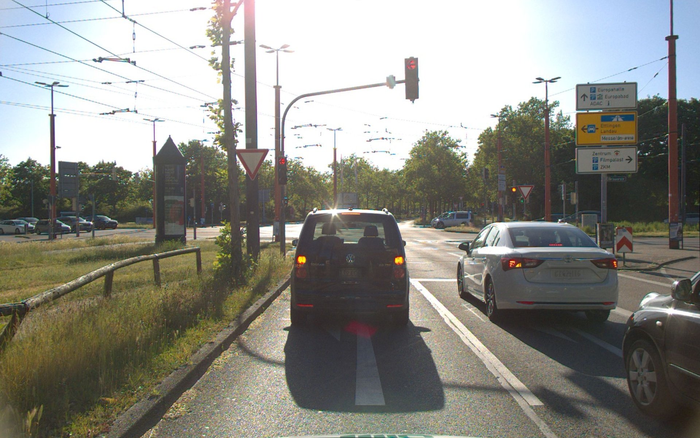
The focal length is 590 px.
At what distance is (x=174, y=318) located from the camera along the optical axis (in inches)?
288

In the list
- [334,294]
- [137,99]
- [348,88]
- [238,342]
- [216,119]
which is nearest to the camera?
[238,342]

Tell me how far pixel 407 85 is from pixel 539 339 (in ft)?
34.9

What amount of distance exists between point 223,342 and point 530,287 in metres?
4.21

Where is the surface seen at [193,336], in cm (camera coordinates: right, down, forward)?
(-186, 131, 671)

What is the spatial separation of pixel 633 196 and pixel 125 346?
6904cm

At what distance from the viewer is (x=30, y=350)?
4974mm

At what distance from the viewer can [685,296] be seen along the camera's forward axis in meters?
4.20

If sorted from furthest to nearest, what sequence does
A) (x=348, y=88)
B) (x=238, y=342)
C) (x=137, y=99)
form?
1. (x=137, y=99)
2. (x=348, y=88)
3. (x=238, y=342)

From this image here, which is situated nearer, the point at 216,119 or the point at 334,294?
the point at 334,294

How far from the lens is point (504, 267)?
337 inches

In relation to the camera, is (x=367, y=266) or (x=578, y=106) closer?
(x=367, y=266)

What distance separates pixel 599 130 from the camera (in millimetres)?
22360

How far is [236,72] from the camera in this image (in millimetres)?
12417

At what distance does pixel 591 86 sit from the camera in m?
22.4

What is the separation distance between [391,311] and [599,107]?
17.5 metres

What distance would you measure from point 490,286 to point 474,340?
202 cm

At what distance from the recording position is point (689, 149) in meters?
61.0

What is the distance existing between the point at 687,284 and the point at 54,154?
54193 mm

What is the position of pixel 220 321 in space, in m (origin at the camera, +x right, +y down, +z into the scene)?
(-1.77, 1.32, 7.70)

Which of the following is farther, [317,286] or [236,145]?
[236,145]

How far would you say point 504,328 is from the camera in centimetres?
827

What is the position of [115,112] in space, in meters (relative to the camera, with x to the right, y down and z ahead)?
(-8.99, -3.64, 22.00)
